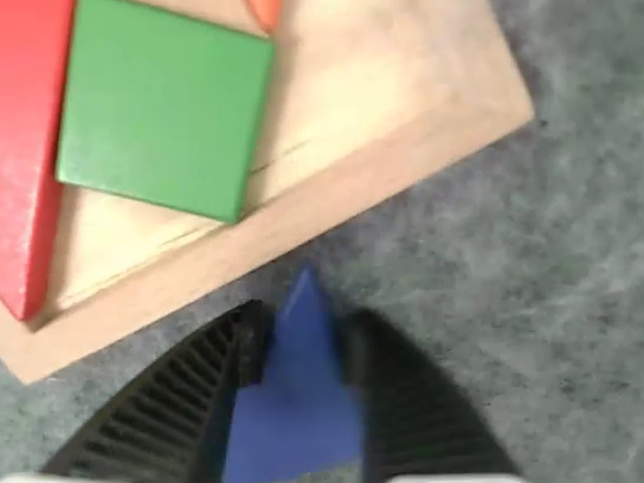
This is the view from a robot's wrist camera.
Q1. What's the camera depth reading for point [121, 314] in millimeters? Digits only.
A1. 120

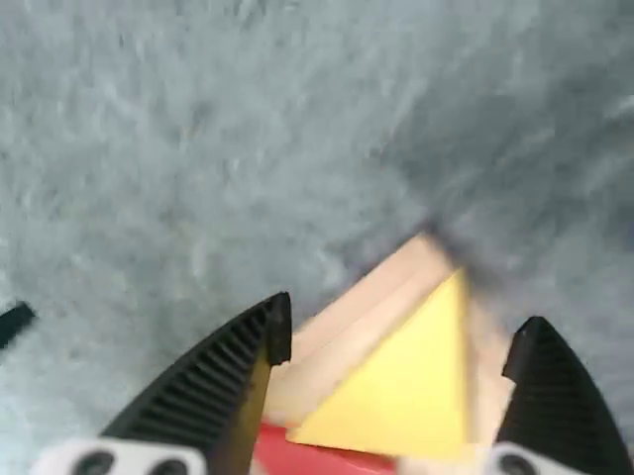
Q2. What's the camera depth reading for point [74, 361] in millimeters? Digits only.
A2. 275

